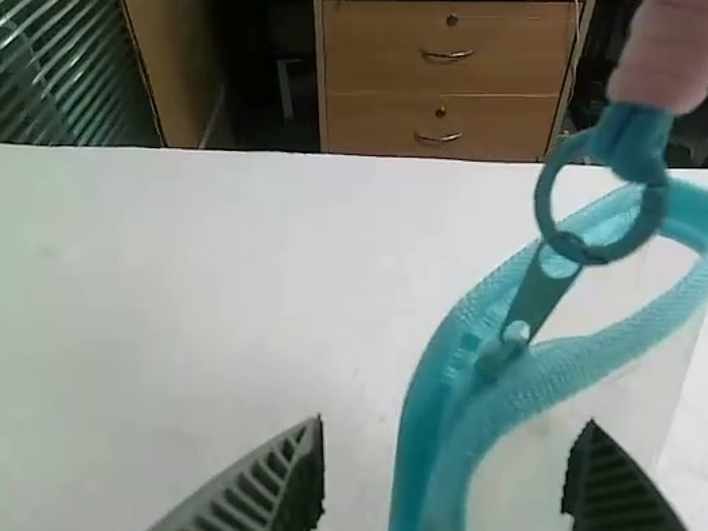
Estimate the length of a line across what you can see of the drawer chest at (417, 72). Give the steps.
Actual size ≈ 53.8 cm
Edges: (319, 72), (571, 72)
Apparent size = 571 - 319 = 252 px
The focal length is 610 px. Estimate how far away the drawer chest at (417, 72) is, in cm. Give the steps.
Distance = focal length · actual size / apparent size = 610 · 53.8 / 252 = 130.2 cm
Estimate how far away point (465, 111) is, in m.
1.36
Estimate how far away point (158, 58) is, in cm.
119.0
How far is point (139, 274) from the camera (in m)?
0.45
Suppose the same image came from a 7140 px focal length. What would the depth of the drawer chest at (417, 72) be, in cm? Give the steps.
Distance = focal length · actual size / apparent size = 7140 · 53.8 / 252 = 1524.3 cm
